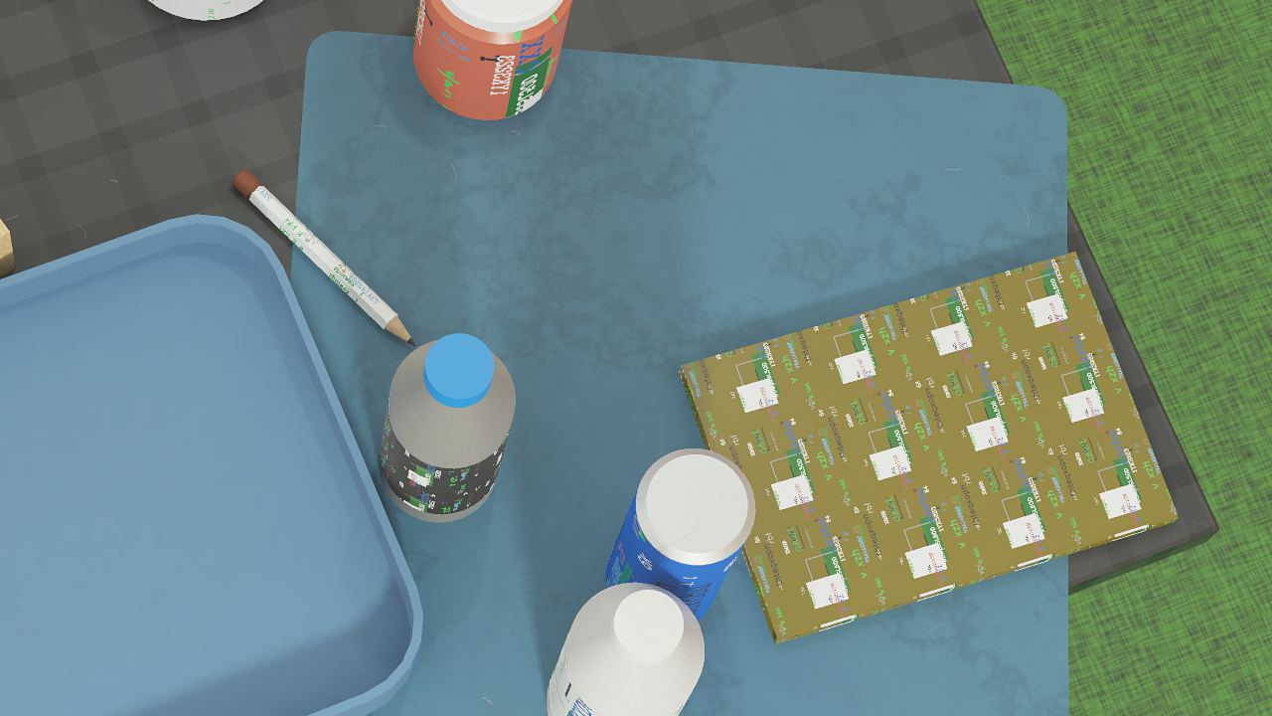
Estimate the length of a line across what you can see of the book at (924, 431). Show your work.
Real size ~ 14.3 cm
Edge pixels: (886, 306), (971, 584)
Apparent size = sqrt((971 - 886)**2 + (584 - 306)**2) = 291 px
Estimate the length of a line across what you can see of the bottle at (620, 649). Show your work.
Real size ~ 6.2 cm
Edge pixels: (562, 649), (704, 649)
Apparent size = 704 - 562 = 142 px
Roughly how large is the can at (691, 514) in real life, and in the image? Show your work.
Real size ~ 6.8 cm
Edge pixels: (661, 588), (717, 453)
Apparent size = sqrt((717 - 661)**2 + (588 - 453)**2) = 146 px
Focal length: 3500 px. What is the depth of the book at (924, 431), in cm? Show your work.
Distance = focal length * real size / apparent size = 3500 * 14.3 / 291 = 172.0 cm
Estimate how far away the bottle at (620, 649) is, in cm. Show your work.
Distance = focal length * real size / apparent size = 3500 * 6.2 / 142 = 152.8 cm
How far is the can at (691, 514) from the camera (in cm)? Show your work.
Distance = focal length * real size / apparent size = 3500 * 6.8 / 146 = 163.0 cm
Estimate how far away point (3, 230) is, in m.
1.62
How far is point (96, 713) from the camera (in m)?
1.60
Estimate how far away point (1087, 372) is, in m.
1.70
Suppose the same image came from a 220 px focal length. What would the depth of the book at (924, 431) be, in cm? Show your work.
Distance = focal length * real size / apparent size = 220 * 14.3 / 291 = 10.8 cm
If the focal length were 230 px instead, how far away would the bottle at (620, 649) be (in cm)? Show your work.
Distance = focal length * real size / apparent size = 230 * 6.2 / 142 = 10.0 cm
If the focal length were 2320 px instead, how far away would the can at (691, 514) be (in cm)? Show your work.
Distance = focal length * real size / apparent size = 2320 * 6.8 / 146 = 108.1 cm
